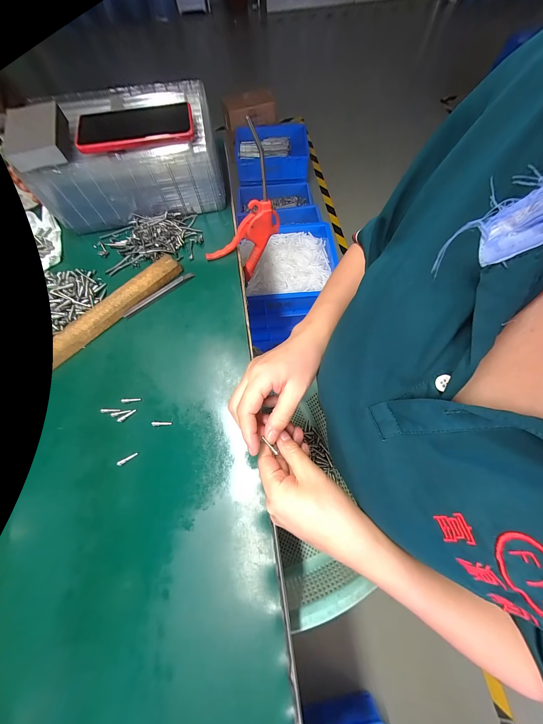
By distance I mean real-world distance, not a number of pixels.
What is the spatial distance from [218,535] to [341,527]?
0.15 metres

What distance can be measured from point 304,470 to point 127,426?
234 millimetres

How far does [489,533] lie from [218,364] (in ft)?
0.98

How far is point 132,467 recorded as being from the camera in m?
0.30

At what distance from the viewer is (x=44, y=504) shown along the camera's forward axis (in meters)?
0.29

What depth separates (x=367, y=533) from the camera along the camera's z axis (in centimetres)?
19.6

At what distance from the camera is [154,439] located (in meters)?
0.31

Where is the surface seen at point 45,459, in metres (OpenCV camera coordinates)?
(-0.282, 0.121, 0.312)

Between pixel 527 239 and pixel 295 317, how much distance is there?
0.77 meters

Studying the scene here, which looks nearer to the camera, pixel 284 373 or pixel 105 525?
pixel 284 373

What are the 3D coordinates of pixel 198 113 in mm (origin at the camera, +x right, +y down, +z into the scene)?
(-111, -374, 376)

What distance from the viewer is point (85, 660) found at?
9.52 inches

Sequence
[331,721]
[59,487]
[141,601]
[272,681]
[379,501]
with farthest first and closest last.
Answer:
[331,721]
[59,487]
[141,601]
[272,681]
[379,501]

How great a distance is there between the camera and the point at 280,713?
22.2cm

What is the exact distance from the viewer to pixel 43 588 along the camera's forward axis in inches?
10.41

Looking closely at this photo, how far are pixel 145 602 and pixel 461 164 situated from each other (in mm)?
467

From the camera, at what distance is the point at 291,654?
0.24 metres

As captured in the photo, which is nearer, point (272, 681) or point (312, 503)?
point (312, 503)

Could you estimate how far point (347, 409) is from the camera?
20.7 cm

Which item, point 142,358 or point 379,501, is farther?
point 142,358

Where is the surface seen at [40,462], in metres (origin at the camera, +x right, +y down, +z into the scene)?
(-0.288, 0.125, 0.311)

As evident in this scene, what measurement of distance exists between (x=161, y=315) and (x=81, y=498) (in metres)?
0.25

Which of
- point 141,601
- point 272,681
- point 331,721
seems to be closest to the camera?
point 272,681
